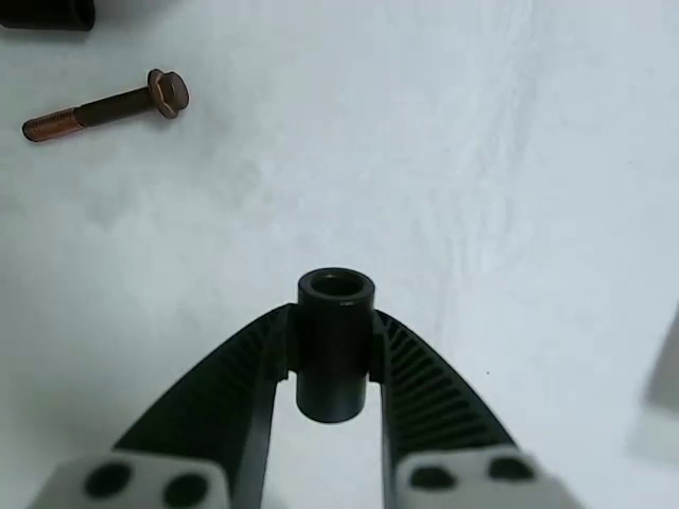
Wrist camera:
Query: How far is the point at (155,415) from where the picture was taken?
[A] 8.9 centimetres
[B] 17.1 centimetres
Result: A
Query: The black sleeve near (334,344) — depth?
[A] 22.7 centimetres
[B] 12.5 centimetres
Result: B
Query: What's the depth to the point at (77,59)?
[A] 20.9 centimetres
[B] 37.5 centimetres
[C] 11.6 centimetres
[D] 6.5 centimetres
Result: A
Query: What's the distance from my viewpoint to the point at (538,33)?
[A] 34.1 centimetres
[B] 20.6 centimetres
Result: B
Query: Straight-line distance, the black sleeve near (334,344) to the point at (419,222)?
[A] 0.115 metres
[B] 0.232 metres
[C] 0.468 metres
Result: A
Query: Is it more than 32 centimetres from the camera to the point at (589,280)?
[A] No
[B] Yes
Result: A
